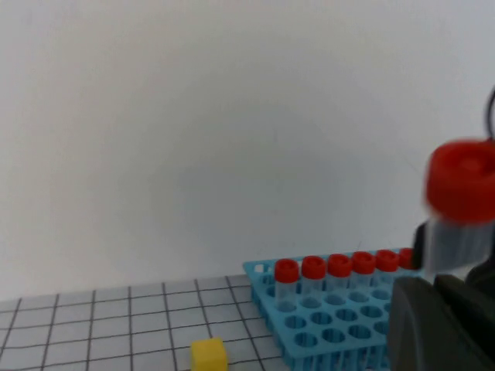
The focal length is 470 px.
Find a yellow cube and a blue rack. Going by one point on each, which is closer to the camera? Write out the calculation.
Yellow cube: pixel (209, 355), depth: about 51.5 cm
Blue rack: pixel (348, 321), depth: about 57.7 cm
Comparison: 51.5 < 57.7
Closer: yellow cube
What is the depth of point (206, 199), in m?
0.692
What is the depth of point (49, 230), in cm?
65.1
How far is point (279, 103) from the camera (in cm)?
66.4
